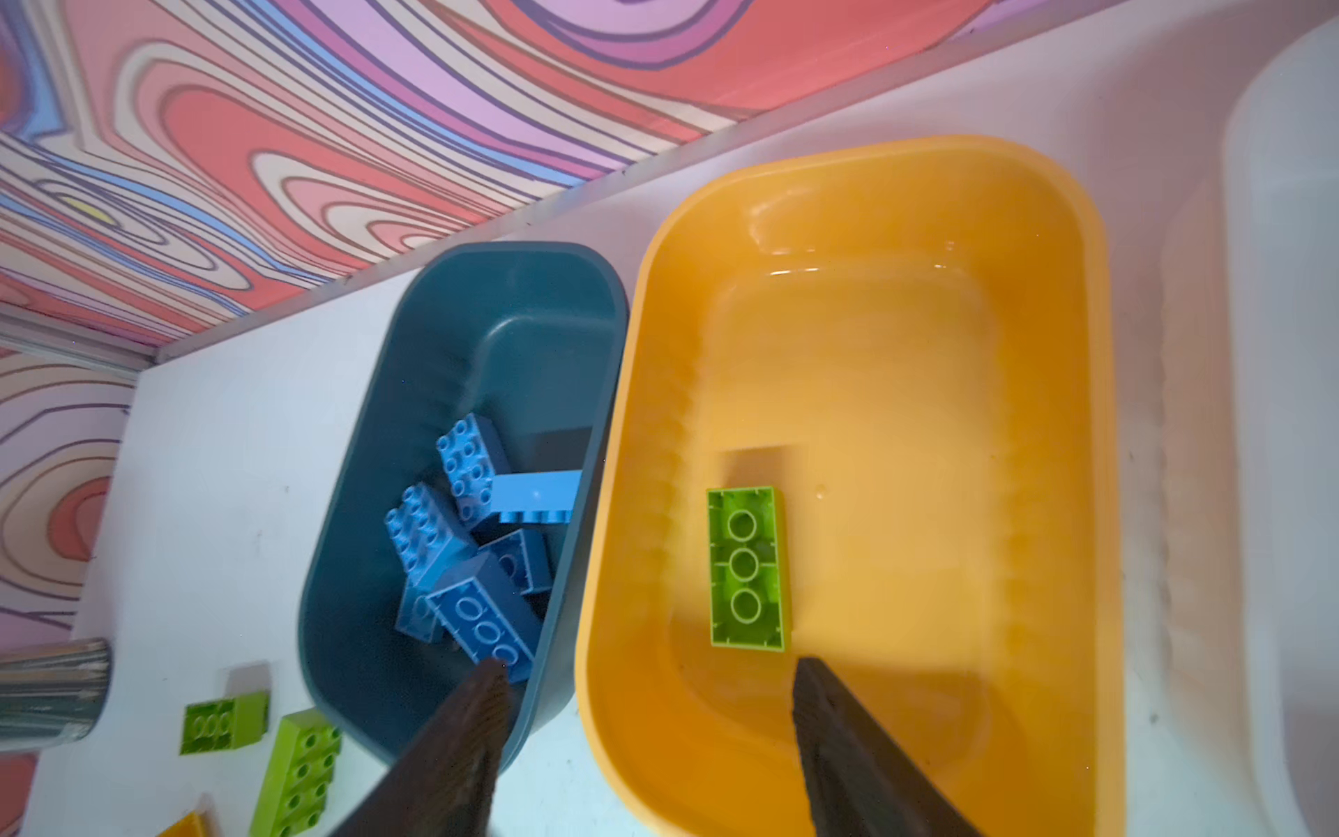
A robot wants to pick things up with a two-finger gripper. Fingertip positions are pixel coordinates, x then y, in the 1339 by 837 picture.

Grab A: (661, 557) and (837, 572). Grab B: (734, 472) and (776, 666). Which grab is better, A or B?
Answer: B

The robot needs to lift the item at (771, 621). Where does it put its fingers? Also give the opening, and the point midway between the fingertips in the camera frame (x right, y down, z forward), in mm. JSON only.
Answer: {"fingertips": [[697, 563], [814, 564]], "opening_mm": 55, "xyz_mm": [52, 65, 222]}

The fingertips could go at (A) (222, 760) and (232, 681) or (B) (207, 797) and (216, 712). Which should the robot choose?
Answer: A

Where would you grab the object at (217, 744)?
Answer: [[230, 762], [239, 677]]

